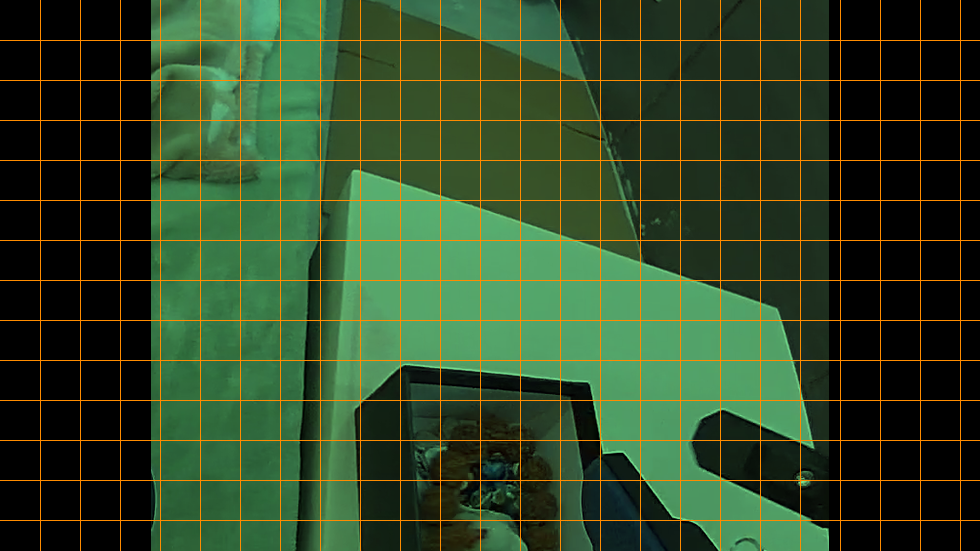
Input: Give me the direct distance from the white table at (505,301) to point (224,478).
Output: Around 204 mm.
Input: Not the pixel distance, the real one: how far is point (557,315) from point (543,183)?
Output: Around 867 mm.
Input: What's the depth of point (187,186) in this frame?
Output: Around 299 mm.
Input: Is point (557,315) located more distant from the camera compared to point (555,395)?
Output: Yes.
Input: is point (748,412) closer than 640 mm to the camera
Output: Yes.
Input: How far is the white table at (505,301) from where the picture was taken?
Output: Around 376 mm.
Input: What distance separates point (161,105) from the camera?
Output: Around 283 mm.
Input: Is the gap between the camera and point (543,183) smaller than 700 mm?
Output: No.
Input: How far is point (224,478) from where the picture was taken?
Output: Around 236 mm.
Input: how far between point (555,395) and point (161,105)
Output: Around 262 mm.
